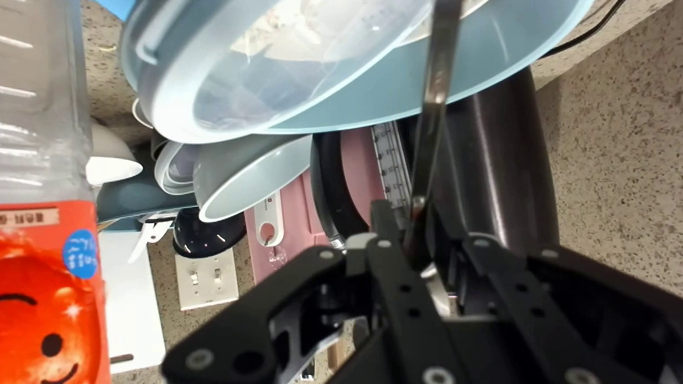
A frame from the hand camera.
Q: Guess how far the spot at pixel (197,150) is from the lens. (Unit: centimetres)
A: 36.3 cm
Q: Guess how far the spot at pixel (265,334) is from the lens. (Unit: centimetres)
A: 8.9 cm
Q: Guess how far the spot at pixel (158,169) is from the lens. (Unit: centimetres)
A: 35.6 cm
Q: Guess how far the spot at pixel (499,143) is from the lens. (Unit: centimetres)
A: 33.5 cm
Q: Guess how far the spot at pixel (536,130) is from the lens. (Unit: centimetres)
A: 34.2 cm
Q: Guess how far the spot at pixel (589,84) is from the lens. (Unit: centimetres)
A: 52.8 cm
